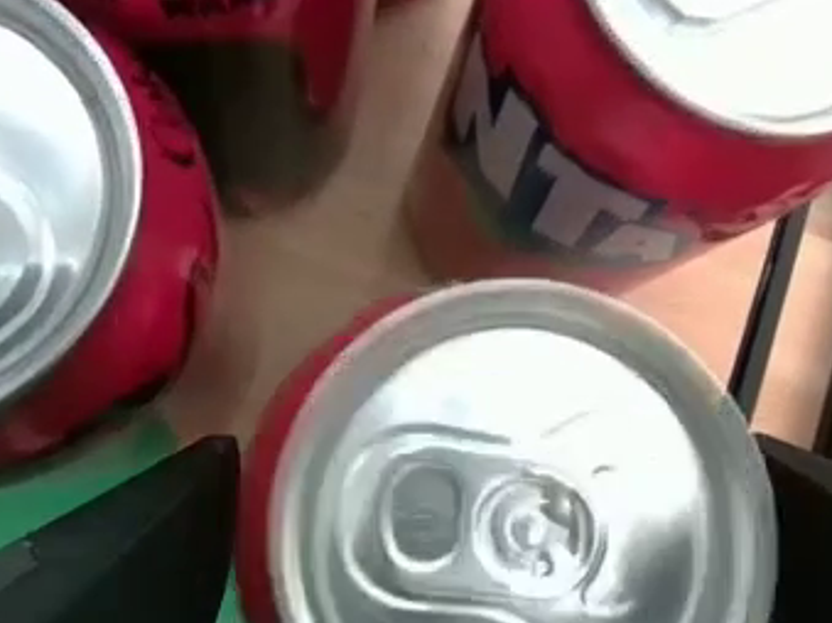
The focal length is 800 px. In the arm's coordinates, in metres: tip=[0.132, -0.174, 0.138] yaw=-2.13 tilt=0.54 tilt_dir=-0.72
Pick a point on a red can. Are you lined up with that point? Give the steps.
Red can: pixel (504, 516)
Spot straight below the gripper: (505, 477)
Gap right in the picture ≈ -0.005 m
Gap up in the picture ≈ -0.004 m
Picture right, in the arm's axes = (cos(yaw), sin(yaw)) = (cos(-2.13), sin(-2.13)) = (-0.531, -0.848)
Picture up, in the arm's axes = (-sin(yaw), cos(yaw)) = (0.848, -0.531)
Move = gap right · picture right + gap up · picture up = -0.005 · (-0.531, -0.848) + (-0.004) · (0.848, -0.531) = (-0.001, 0.006) m
Target = tip + move = (0.132, -0.174) + (-0.001, 0.006) = (0.131, -0.168) m
Length of the move = √((-0.001)² + 0.006²) = 0.006 m
Lined up (within 0.02 m)? 0.006 < 0.02, so yes
